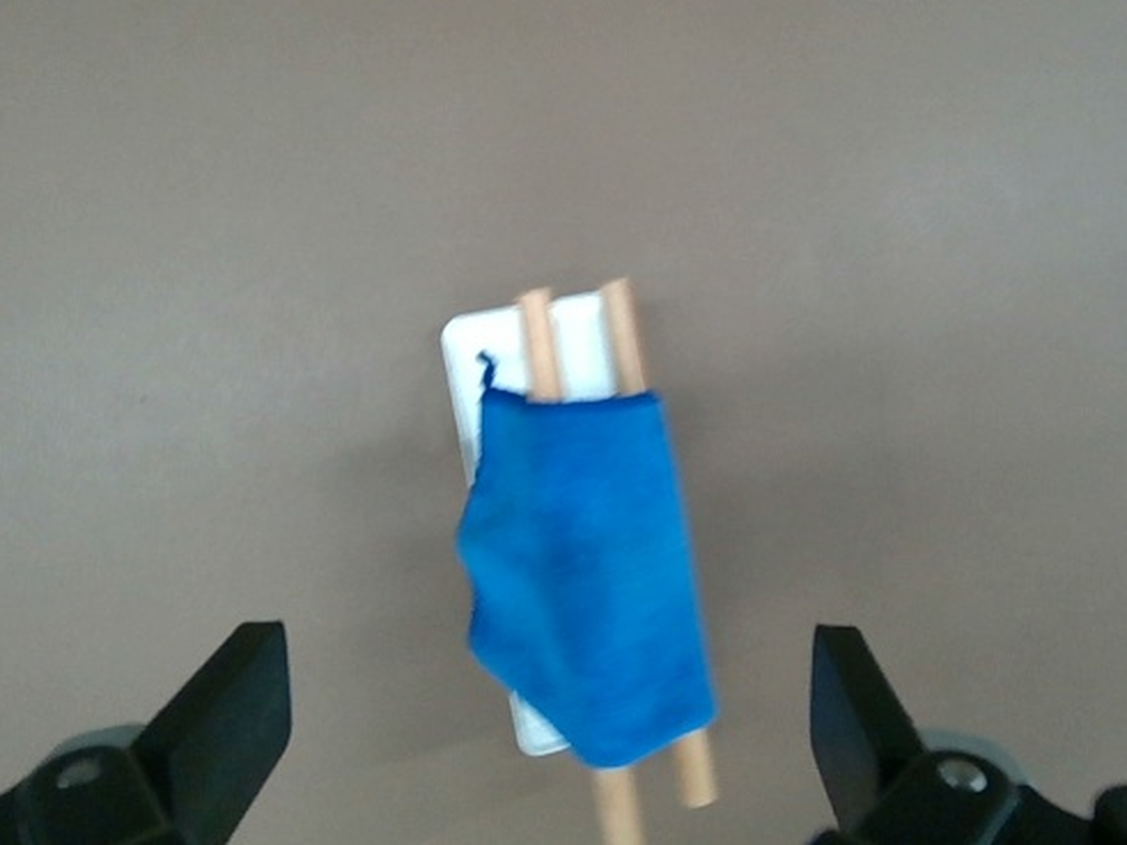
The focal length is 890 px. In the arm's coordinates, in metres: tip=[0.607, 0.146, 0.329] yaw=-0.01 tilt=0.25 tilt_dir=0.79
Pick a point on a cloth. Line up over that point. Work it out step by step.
Cloth: pixel (570, 538)
Going straight down, the gripper lands at: (490, 526)
Error right in the picture ~ 0.031 m
Error up in the picture ~ 0.000 m
Picture right, in the arm's axes = (cos(yaw), sin(yaw)) = (cos(-0.01), sin(-0.01)) = (1.000, -0.010)
Picture up, in the arm's axes = (-sin(yaw), cos(yaw)) = (0.010, 1.000)
Move = error right * picture right + error up * picture up = 0.031 * (1.000, -0.010) + 0.000 * (0.010, 1.000) = (0.031, 0.000) m
Goal = tip + move = (0.607, 0.146) + (0.031, 0.000) = (0.638, 0.146) m
Length of the move = sqrt(0.031**2 + 0.000**2) = 0.031 m
Lined up before moving (within 0.02 m)? 0.031 >= 0.02, so no
